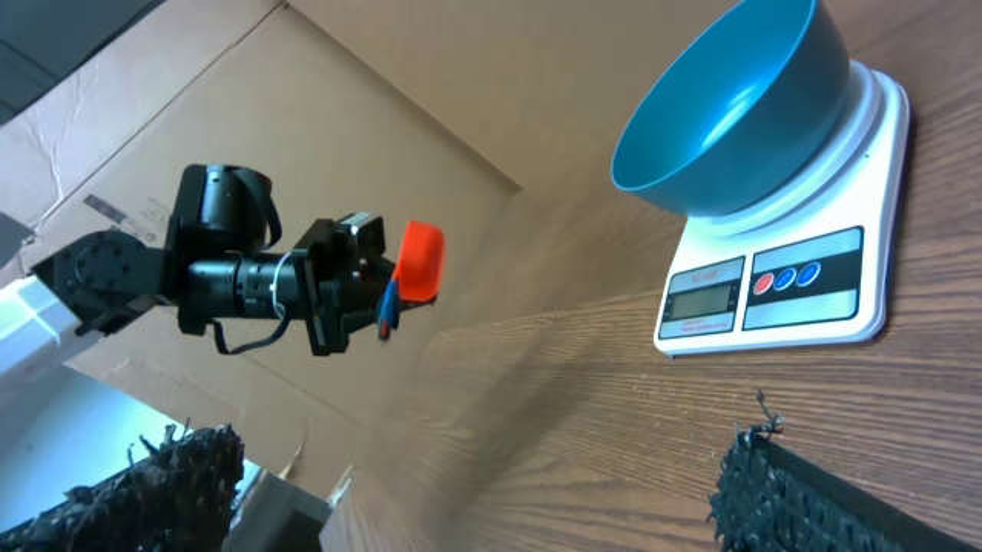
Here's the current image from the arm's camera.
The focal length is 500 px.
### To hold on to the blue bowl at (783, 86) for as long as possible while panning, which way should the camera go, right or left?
right

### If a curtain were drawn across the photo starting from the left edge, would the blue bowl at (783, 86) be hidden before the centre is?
no

